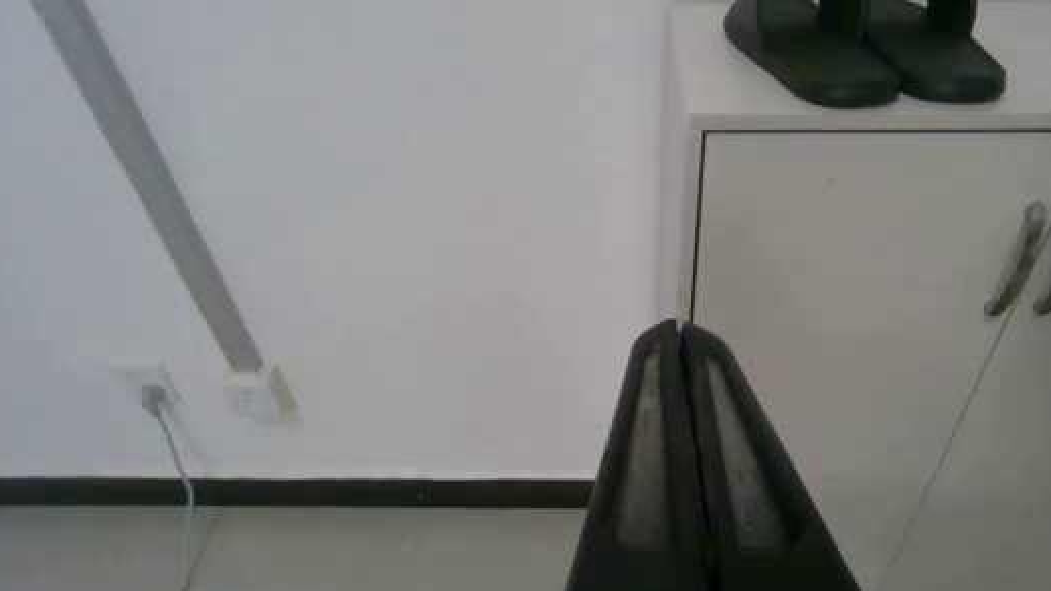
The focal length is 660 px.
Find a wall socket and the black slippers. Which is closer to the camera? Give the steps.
Wall socket: at (142, 379), depth ≈ 93.9 cm
Black slippers: at (861, 41), depth ≈ 48.9 cm
Comparison: 48.9 < 93.9
Closer: black slippers
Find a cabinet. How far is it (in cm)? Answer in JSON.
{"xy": [851, 365], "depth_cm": 55.2}
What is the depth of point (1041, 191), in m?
0.450
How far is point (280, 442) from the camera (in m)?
1.030
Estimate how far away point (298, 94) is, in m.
0.686
